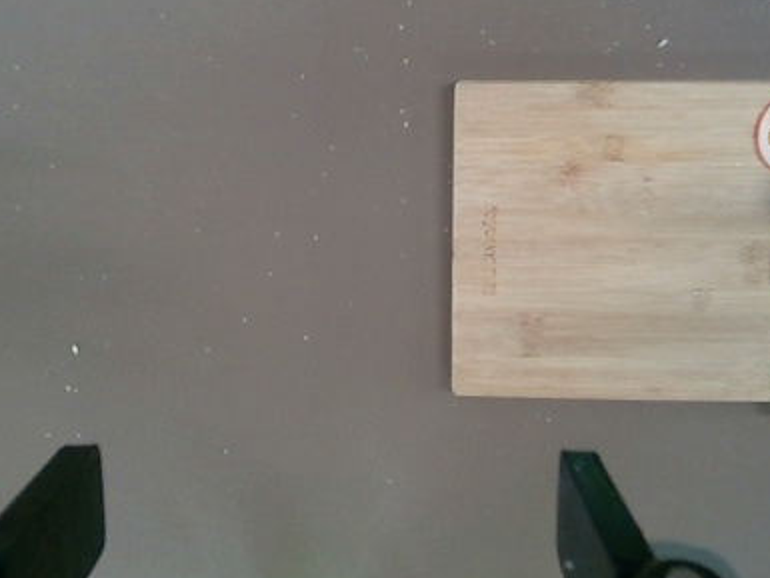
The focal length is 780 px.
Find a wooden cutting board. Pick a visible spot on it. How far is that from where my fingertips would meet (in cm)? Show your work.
Where the fingertips would meet: at (338, 469), depth ≈ 16.4 cm
Wooden cutting board: at (621, 209), depth ≈ 54.2 cm
Ahead = object depth − fingertip depth = 54.2 − 16.4 = 37.8 cm
Right of the fingertips ≈ 17.3 cm
Down from the fingertips ≈ -4.5 cm
Total distance = √(ahead² + right² + down²) = √(37.8² + 17.3² + (-4.5)²) = 41.8 cm
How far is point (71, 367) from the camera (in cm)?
62.2
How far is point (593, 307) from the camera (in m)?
0.562
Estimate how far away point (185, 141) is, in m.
0.568
